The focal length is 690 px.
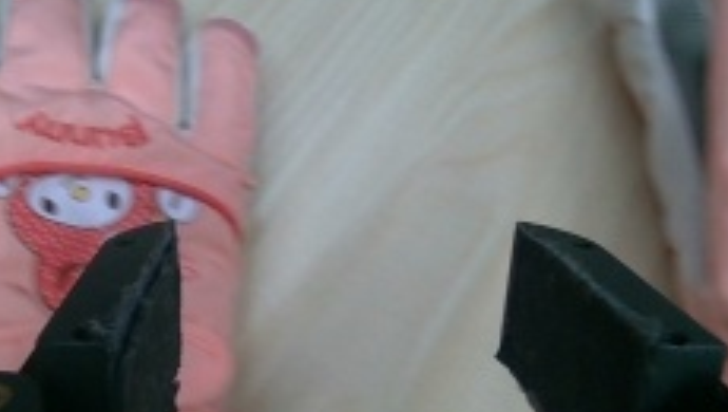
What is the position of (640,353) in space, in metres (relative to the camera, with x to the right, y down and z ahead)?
(0.028, 0.015, 0.072)

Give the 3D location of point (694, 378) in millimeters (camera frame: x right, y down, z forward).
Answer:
(33, 17, 72)

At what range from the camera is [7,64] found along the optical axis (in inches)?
7.15

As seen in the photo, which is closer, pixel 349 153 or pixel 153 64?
pixel 153 64

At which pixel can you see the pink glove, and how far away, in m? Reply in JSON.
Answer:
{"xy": [64, 188], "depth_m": 0.175}

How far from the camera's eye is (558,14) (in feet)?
0.836

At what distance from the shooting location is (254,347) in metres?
0.196

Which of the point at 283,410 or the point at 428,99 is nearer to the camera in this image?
the point at 283,410

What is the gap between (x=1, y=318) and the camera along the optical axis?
15.0 centimetres

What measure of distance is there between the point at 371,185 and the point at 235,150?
0.046 m

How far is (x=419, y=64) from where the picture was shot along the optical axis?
0.794 ft

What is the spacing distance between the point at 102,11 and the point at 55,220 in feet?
0.354

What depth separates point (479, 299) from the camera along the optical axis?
0.207 m

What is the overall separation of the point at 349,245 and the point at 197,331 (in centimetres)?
6.4

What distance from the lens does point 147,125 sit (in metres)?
0.188

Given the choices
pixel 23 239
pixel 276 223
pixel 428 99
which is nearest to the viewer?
pixel 23 239

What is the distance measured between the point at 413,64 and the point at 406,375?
4.21 inches

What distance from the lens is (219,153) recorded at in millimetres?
195
